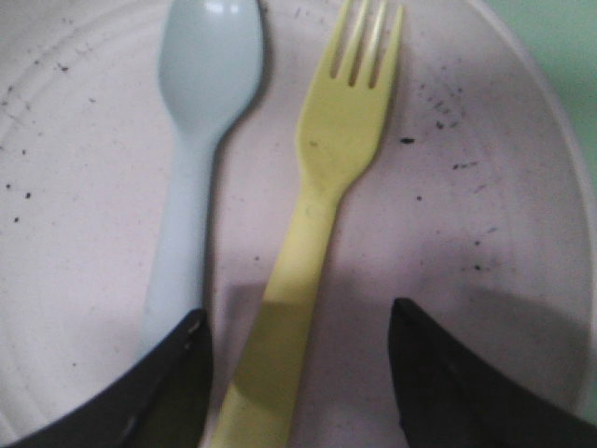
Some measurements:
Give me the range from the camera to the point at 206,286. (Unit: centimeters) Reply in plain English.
Looking through the camera, the point at 206,286 is about 13.7 cm away.

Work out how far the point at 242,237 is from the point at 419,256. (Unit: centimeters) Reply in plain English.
The real-world distance between the point at 242,237 and the point at 419,256 is approximately 5.2 cm.

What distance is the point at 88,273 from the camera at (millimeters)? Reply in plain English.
From the lens, the point at 88,273 is about 140 mm away.

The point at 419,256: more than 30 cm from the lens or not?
no

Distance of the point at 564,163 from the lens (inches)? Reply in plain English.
From where the picture was taken, the point at 564,163 is about 4.8 in away.

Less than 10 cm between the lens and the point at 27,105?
no

